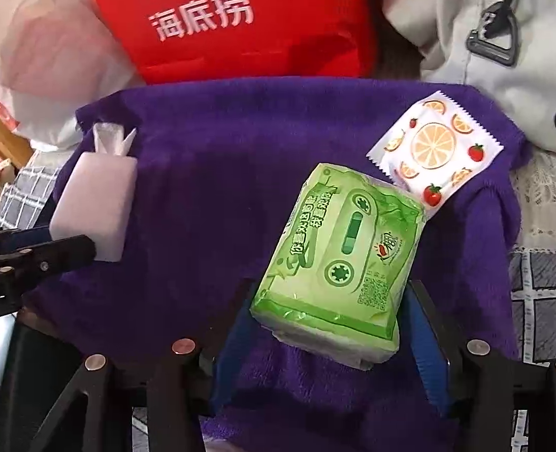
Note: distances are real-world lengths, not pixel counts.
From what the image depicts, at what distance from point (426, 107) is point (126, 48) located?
27.3 cm

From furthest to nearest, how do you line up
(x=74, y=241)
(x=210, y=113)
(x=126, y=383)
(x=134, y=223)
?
1. (x=210, y=113)
2. (x=134, y=223)
3. (x=74, y=241)
4. (x=126, y=383)

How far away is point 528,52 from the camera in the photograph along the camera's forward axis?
0.112 metres

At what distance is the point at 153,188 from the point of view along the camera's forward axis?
229 millimetres

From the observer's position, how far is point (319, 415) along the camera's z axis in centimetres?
12.6

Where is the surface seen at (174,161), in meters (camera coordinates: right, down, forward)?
(-0.084, -0.050, 0.238)

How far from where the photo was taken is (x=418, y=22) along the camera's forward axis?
157 mm

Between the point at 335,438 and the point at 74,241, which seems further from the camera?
the point at 74,241

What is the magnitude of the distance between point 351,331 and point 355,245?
32mm

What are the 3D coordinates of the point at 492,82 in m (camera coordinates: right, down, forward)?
(0.124, -0.085, 0.138)

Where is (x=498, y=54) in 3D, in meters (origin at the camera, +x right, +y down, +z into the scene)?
(0.122, -0.098, 0.125)

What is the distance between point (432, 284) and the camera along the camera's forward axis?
137mm

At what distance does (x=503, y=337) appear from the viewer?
9.5 centimetres

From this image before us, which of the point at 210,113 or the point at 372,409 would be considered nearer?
the point at 372,409

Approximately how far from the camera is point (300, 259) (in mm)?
112

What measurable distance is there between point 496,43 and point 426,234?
12.1 centimetres

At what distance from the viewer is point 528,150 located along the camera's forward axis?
6.14 inches

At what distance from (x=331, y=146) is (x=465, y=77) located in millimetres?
100

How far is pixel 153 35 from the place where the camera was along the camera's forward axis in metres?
0.217

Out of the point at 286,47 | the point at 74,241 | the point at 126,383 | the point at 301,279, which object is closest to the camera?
the point at 126,383

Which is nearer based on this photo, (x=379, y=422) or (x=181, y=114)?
(x=379, y=422)

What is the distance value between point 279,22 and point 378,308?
0.595ft

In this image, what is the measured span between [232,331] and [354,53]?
0.186 m
